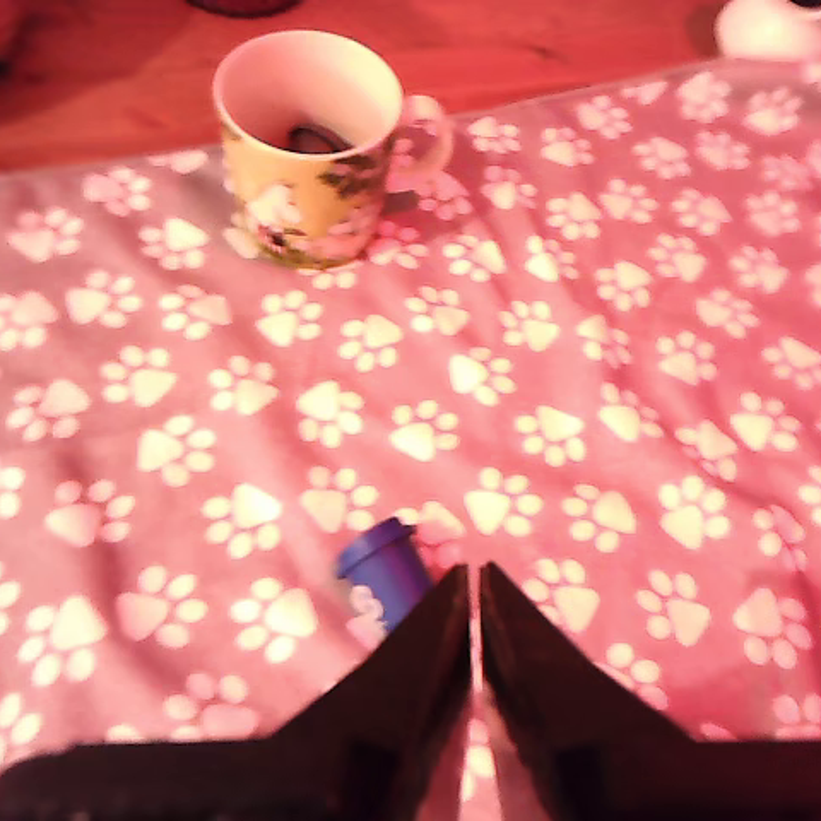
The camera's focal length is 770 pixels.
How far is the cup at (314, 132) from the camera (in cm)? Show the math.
Actual size ≈ 9.7 cm
Opposite edges: (239, 211), (382, 62)
Apparent size = √((382 - 239)² + (211 - 62)²) = 207 px
Distance from the camera = focal length · actual size / apparent size = 770 · 9.7 / 207 = 36.1 cm
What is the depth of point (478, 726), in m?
0.294
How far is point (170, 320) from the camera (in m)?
0.365
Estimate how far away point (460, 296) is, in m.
0.397
